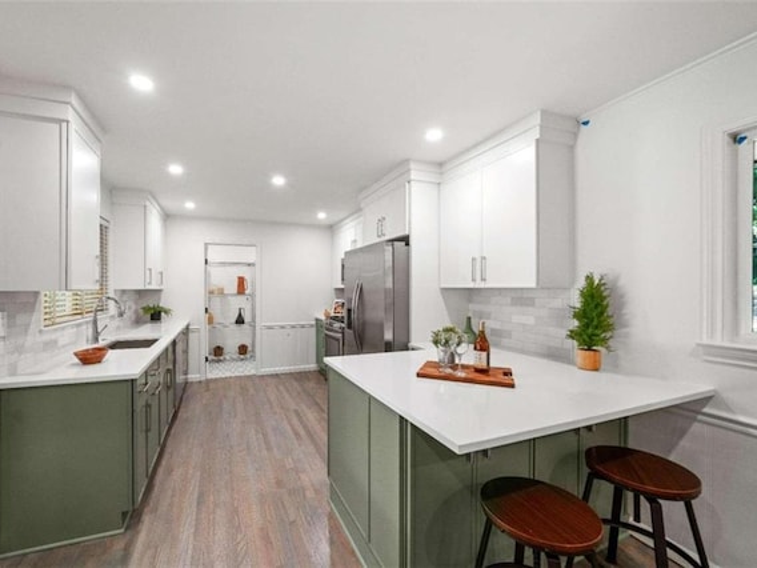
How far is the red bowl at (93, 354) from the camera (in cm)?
220.1
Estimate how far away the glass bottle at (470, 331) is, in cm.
273.8
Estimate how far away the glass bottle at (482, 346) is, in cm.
201.8
